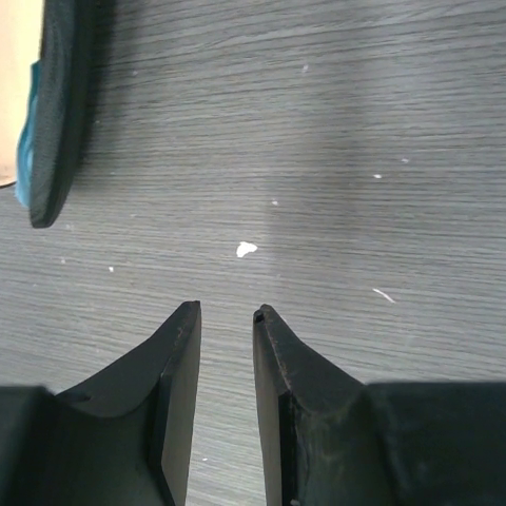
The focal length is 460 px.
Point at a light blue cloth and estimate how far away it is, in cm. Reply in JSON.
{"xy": [25, 142], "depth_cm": 18.4}
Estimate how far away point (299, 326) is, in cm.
21.6
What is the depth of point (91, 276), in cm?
26.1
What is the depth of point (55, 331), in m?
0.288
